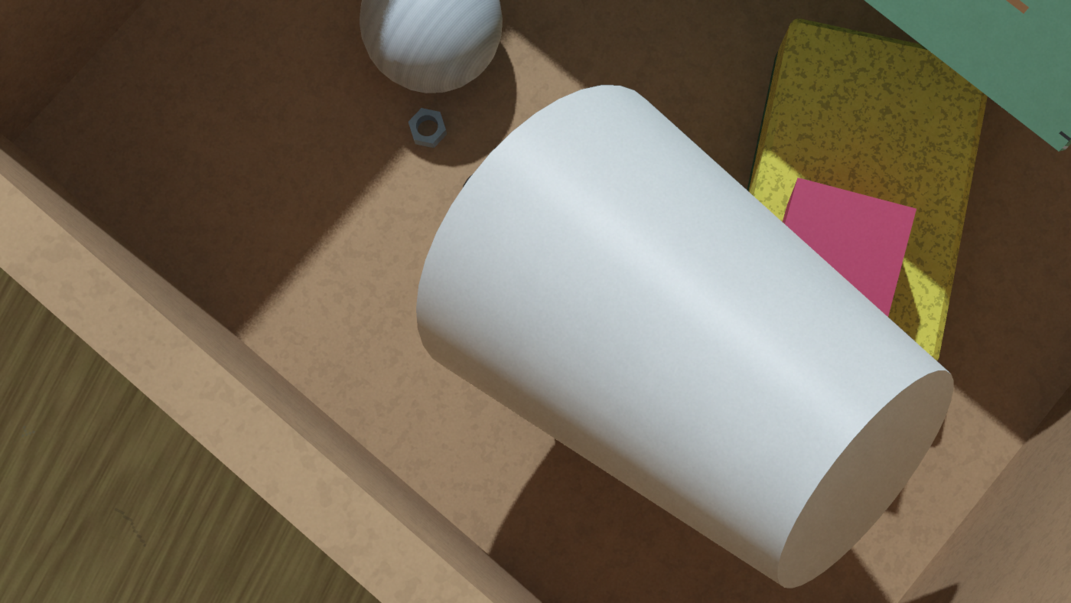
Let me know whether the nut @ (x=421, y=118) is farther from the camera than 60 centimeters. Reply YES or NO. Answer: NO
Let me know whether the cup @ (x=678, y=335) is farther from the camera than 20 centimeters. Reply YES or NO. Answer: YES
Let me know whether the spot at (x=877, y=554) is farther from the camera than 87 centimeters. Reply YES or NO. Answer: NO
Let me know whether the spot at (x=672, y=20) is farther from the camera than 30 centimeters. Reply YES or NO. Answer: YES
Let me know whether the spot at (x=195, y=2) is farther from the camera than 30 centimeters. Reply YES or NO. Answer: YES
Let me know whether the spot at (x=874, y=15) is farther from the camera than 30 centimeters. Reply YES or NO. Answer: YES
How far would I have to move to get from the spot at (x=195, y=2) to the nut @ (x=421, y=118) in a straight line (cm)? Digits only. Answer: 7.7
